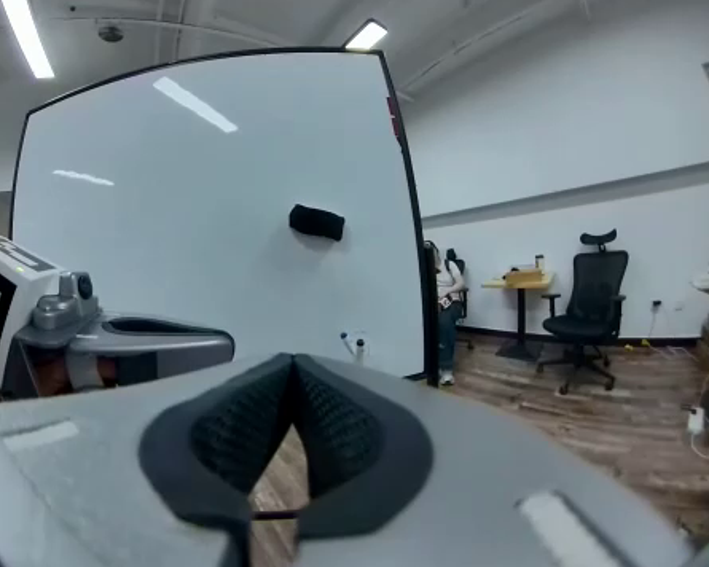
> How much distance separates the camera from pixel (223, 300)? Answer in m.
about 0.473 m
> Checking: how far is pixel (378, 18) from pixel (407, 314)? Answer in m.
about 2.701 m
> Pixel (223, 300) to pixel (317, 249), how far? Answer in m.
about 0.237 m
